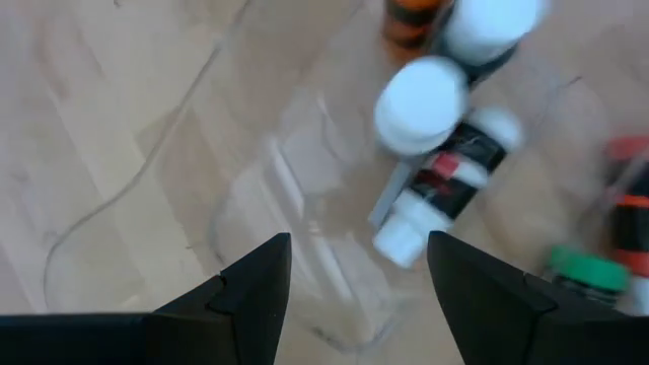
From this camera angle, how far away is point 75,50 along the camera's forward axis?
241 millimetres

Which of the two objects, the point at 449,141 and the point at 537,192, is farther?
the point at 537,192

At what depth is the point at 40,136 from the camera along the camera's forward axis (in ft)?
0.809

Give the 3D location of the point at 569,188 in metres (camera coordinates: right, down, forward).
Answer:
(0.145, 0.001, 0.195)

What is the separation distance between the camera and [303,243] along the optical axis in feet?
0.715

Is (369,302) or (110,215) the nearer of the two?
(369,302)

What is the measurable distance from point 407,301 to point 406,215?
0.067 meters

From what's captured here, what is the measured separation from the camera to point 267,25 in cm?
22.1

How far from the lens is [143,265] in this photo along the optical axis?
0.773 feet

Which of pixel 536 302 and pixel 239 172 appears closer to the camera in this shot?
pixel 536 302

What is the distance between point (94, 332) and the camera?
3.5 centimetres

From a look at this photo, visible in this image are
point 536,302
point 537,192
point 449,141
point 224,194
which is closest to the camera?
point 536,302

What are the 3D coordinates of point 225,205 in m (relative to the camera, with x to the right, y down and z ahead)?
(-0.070, 0.013, 0.226)

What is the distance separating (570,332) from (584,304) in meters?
0.014

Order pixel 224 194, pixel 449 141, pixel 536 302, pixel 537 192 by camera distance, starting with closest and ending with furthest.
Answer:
pixel 536 302, pixel 449 141, pixel 537 192, pixel 224 194

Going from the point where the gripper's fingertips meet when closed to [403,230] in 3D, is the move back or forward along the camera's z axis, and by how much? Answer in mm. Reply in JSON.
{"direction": "forward", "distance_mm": 67}

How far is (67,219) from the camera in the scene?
0.244 metres

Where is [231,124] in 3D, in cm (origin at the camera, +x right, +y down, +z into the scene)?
(-6.5, -4.2, 22.5)

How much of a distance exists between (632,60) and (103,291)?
0.378 meters

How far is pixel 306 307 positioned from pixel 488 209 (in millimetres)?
132

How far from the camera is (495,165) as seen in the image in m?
0.173

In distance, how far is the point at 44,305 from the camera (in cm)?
24.8

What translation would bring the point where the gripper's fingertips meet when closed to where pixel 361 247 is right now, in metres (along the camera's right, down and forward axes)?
(0.012, 0.021, 0.103)

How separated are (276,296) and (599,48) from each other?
232 millimetres

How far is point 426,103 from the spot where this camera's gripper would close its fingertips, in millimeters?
64

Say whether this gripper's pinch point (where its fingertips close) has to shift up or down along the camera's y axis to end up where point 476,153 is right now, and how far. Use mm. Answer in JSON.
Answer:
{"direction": "up", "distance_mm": 36}

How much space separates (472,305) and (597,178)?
17.2 centimetres
